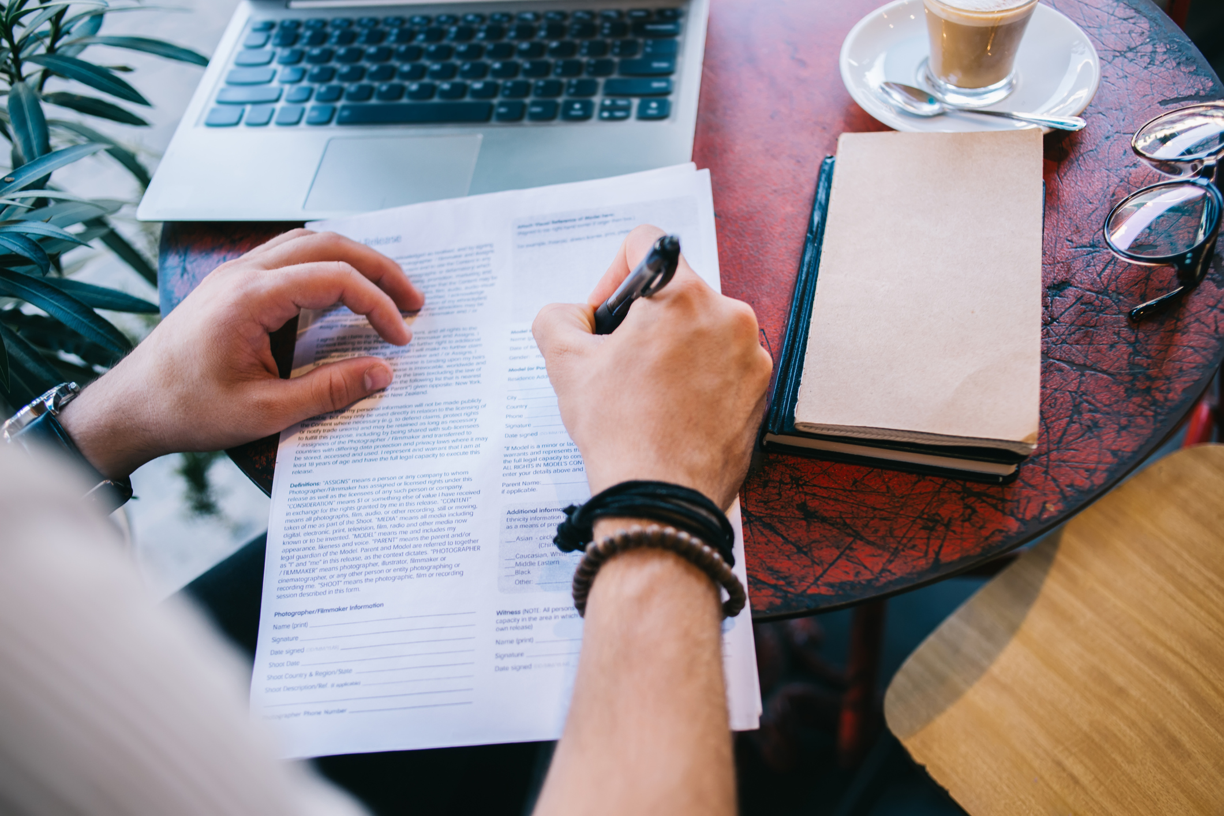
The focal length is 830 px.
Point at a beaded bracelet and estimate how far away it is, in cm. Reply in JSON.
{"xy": [659, 542], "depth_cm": 32.1}
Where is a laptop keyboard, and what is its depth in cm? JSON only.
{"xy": [450, 71], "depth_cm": 53.2}
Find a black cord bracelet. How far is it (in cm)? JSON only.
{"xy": [650, 508], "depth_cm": 32.5}
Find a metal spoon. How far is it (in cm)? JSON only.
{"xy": [939, 107], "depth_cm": 46.0}
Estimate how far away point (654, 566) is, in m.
0.325
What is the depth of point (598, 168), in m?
0.479
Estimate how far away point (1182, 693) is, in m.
0.444
